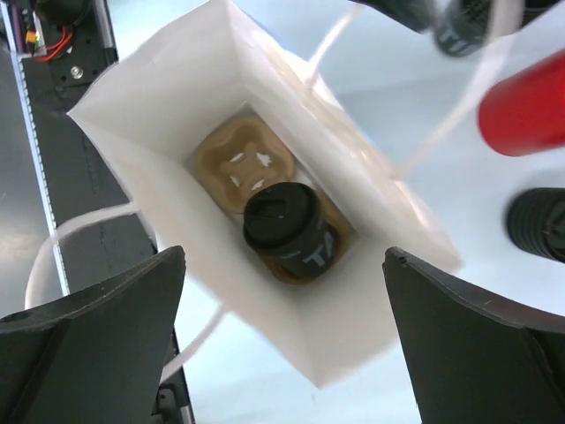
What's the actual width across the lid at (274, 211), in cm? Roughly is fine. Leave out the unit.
8

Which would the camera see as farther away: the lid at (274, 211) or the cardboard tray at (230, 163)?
cardboard tray

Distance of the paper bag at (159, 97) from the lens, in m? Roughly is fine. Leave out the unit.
0.25

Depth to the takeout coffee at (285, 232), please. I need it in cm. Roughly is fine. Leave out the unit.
34

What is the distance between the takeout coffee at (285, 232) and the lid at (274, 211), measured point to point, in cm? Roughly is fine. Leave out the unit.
3

